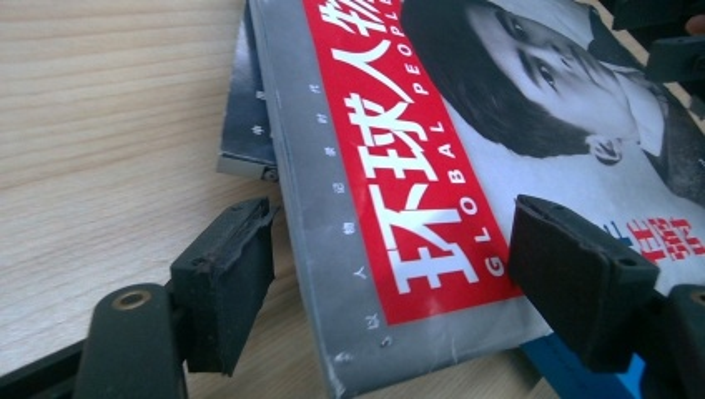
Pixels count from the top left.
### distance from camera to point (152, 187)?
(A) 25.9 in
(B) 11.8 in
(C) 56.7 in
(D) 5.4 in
D

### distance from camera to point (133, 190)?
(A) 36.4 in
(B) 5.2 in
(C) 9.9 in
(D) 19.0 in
B

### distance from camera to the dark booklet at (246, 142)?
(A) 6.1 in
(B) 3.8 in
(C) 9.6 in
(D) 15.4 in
B

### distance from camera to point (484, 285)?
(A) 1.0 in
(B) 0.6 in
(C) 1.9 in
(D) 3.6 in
D

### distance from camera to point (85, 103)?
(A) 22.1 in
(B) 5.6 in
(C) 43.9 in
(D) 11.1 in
B

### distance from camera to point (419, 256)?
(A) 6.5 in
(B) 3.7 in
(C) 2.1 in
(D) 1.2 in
B

